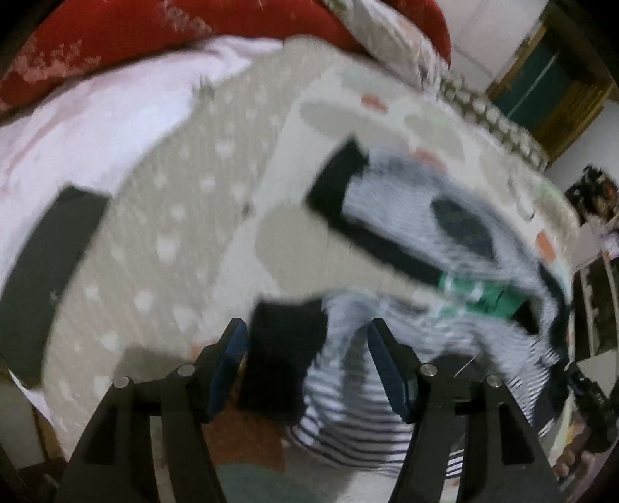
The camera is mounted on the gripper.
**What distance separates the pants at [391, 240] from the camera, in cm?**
16.8 centimetres or so.

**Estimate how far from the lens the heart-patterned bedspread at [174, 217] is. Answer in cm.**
Estimated at 14.1 centimetres.

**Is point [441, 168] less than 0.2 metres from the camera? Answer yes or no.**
No.

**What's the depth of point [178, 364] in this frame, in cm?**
Around 10.4 centimetres.

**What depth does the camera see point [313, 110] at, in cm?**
It's roughly 23.5 centimetres from the lens.

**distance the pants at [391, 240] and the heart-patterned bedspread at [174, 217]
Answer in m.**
Roughly 0.155 metres.

